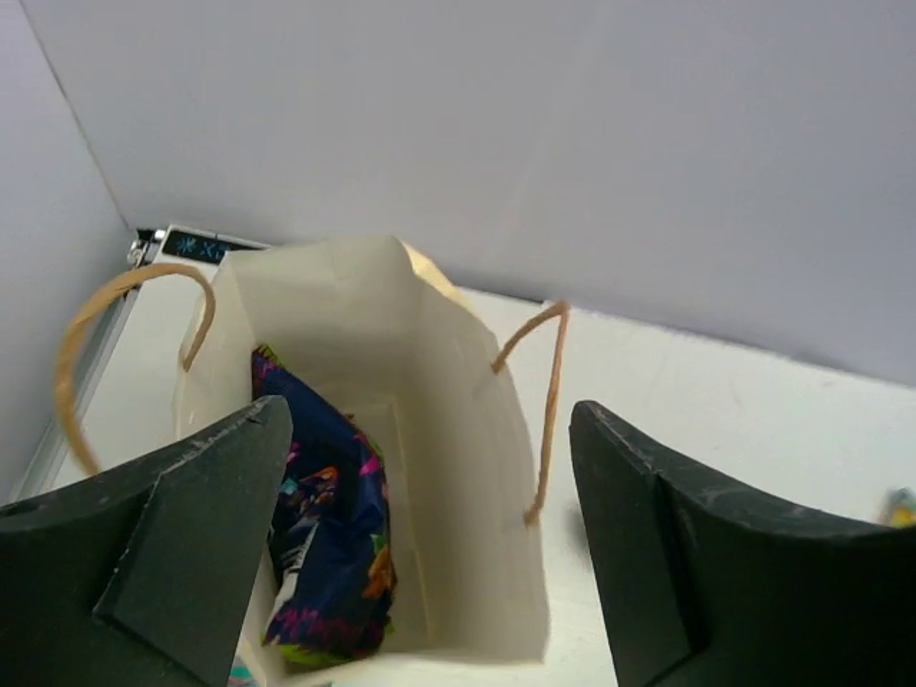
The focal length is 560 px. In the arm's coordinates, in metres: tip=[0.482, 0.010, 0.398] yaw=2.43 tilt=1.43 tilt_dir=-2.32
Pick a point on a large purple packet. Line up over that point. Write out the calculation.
Large purple packet: pixel (328, 546)
Going straight down, the gripper lands at: (360, 550)
Gap right in the image ≈ -0.017 m
Gap up in the image ≈ 0.000 m
Image right, in the arm's axes = (cos(yaw), sin(yaw)) = (cos(2.43), sin(2.43)) = (-0.757, 0.653)
Image up, in the arm's axes = (-sin(yaw), cos(yaw)) = (-0.653, -0.757)
Move = gap right × image right + gap up × image up = -0.017 × (-0.757, 0.653) + 0.000 × (-0.653, -0.757) = (0.013, -0.011) m
New position = tip + move = (0.482, 0.010) + (0.013, -0.011) = (0.495, -0.001) m
Distance to move = √(0.013² + (-0.011)²) = 0.017 m
Lined up already (within 0.02 m)? 0.017 < 0.02, so yes
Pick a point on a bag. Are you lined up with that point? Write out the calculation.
Bag: pixel (458, 473)
Going straight down, the gripper lands at: (360, 550)
Gap right in the image ≈ 0.062 m
Gap up in the image ≈ 0.057 m
Image right, in the arm's axes = (cos(yaw), sin(yaw)) = (cos(2.43), sin(2.43)) = (-0.757, 0.653)
Image up, in the arm's axes = (-sin(yaw), cos(yaw)) = (-0.653, -0.757)
Move = gap right × image right + gap up × image up = 0.062 × (-0.757, 0.653) + 0.057 × (-0.653, -0.757) = (-0.084, -0.003) m
New position = tip + move = (0.482, 0.010) + (-0.084, -0.003) = (0.398, 0.007) m
Distance to move = √((-0.084)² + (-0.003)²) = 0.084 m
Lined up (within 0.02 m)? 0.084 ≥ 0.02, so no
